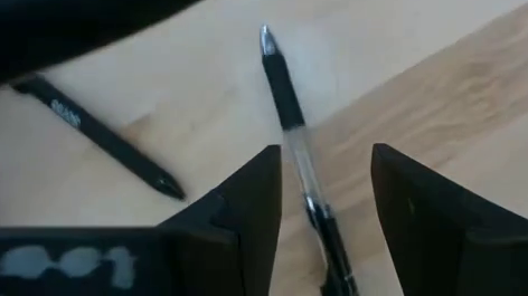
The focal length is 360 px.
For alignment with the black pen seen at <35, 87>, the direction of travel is left.
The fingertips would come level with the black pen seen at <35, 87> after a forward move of 0.09 metres.
